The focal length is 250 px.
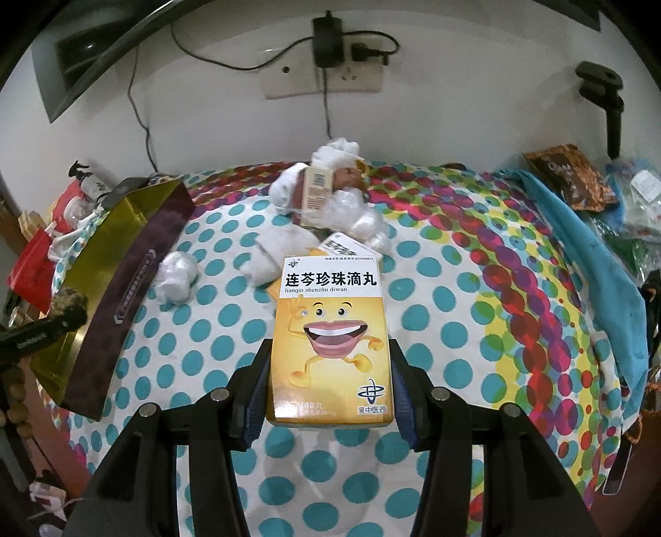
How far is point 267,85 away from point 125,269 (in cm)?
31.7

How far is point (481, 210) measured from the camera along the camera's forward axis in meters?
0.278

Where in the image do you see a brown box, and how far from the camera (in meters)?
[316, 192], 0.241 meters

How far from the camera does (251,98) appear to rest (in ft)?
1.015

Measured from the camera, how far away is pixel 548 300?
0.191 metres

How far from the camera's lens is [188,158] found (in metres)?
0.411

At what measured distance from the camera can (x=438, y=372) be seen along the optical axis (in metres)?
0.172

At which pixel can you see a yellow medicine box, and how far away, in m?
(331, 331), 0.110 m

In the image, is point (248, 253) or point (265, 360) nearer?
point (265, 360)

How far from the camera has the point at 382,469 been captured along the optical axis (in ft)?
0.442

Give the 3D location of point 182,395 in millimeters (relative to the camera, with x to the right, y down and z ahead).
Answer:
(-128, 100, 178)

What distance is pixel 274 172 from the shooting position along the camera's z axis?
1.238 ft

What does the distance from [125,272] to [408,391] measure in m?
0.293

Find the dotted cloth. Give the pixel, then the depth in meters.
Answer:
[434, 331], 0.194 meters

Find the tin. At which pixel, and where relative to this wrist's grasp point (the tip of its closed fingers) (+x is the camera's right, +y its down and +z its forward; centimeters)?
(136,264), offset (-22.6, -5.5, 10.5)

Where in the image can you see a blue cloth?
(591,264)

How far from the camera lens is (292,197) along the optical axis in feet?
0.883

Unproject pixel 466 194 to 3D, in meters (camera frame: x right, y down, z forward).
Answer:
(0.187, -0.119, 0.300)

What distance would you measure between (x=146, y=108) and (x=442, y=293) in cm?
58.7

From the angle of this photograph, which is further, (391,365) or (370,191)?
(370,191)

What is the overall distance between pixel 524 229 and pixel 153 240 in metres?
0.471

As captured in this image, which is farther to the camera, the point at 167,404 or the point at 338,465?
the point at 167,404
